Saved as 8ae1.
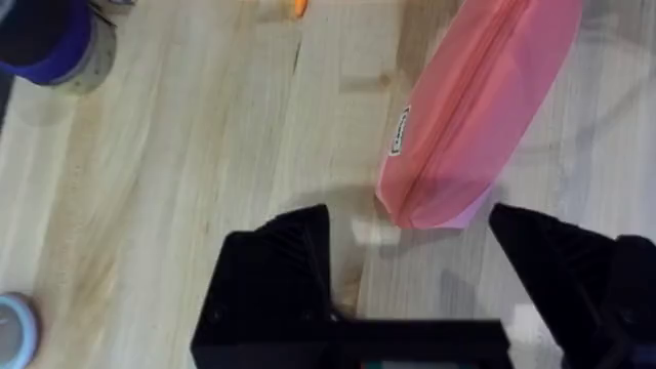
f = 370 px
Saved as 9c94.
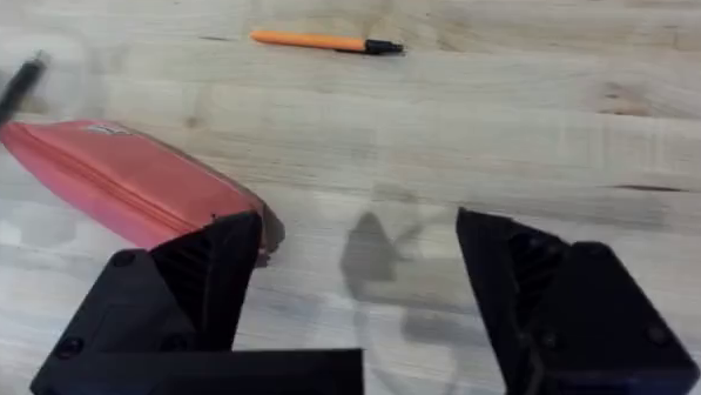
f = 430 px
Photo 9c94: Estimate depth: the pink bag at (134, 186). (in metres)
0.327 m

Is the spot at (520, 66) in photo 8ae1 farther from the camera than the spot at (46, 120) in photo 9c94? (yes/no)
No

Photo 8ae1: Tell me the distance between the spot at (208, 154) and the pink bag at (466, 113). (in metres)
0.232 m

